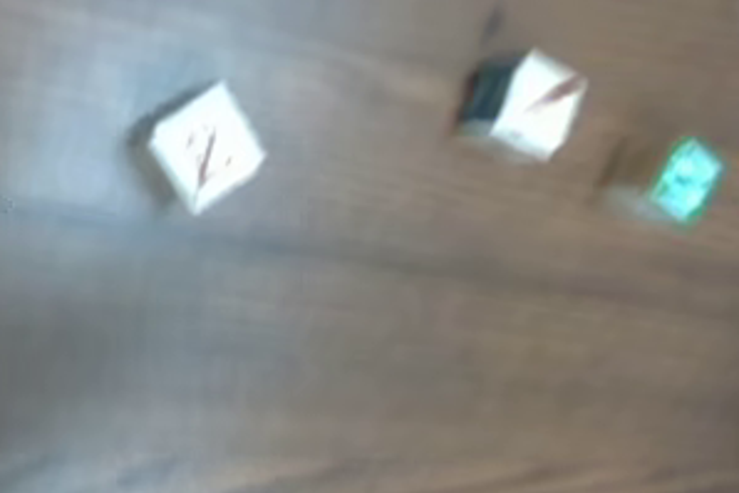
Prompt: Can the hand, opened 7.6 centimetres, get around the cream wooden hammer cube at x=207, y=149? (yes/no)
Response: Yes.

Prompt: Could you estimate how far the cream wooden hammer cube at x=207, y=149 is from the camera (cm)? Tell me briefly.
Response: Maybe 27.2 centimetres.

